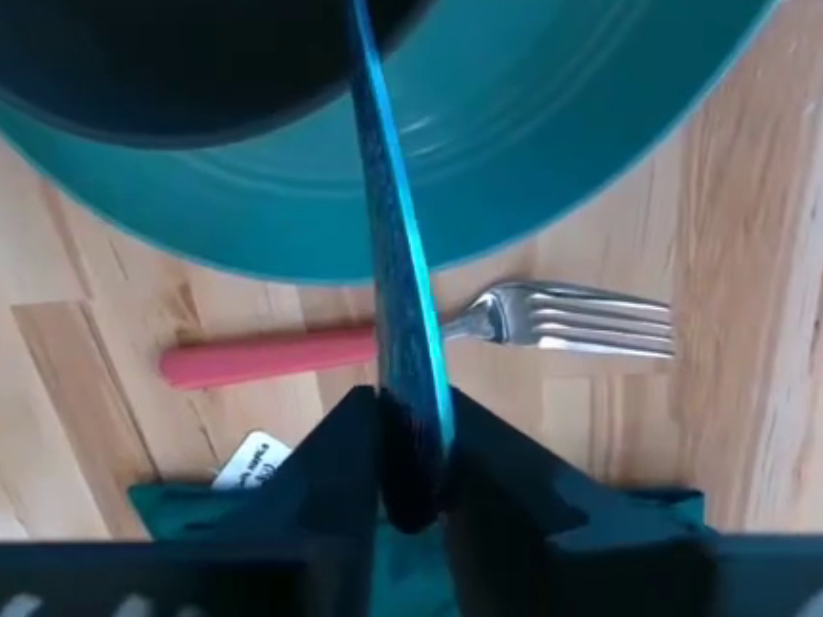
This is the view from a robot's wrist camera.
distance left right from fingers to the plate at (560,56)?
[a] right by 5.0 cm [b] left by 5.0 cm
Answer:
[a]
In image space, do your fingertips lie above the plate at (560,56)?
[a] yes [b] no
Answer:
[b]
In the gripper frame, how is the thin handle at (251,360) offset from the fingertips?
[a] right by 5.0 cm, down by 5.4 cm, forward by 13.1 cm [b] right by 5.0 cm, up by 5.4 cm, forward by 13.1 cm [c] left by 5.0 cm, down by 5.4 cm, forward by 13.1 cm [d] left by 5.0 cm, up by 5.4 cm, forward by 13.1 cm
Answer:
[c]
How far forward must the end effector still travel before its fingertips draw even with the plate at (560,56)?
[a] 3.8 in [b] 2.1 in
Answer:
[a]
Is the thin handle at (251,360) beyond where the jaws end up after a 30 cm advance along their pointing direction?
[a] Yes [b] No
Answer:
[b]
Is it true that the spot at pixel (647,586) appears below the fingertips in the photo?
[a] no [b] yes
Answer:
[b]
